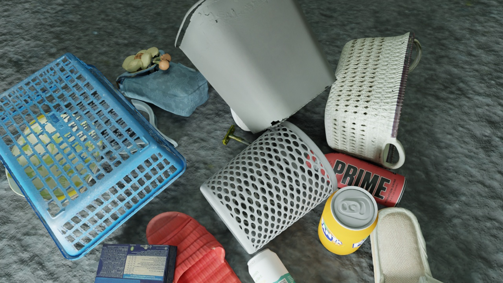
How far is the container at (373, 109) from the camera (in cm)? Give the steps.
Endpoints: (407, 32), (387, 168)
Physical size ≈ 25.9 cm
Apparent size = √((407 − 387)² + (168 − 32)²) = 137 px
Focal length ≈ 360 px
Distance from the camera = focal length × physical size ÷ apparent size = 360 × 25.9 ÷ 137 = 68.1 cm
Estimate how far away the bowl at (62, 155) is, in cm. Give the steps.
Endpoints: (29, 122), (81, 186)
Physical size ≈ 16.5 cm
Apparent size = √((81 − 29)² + (186 − 122)²) = 82 px
Distance from the camera = focal length × physical size ÷ apparent size = 360 × 16.5 ÷ 82 = 72.4 cm
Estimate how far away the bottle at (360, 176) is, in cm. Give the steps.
Endpoints: (325, 156), (404, 187)
Physical size ≈ 15.8 cm
Apparent size = √((404 − 325)² + (187 − 156)²) = 85 px
Distance from the camera = focal length × physical size ÷ apparent size = 360 × 15.8 ÷ 85 = 66.9 cm
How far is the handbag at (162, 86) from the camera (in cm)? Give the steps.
Endpoints: (123, 73), (204, 102)
Physical size ≈ 18.5 cm
Apparent size = √((204 − 123)² + (102 − 73)²) = 86 px
Distance from the camera = focal length × physical size ÷ apparent size = 360 × 18.5 ÷ 86 = 77.4 cm
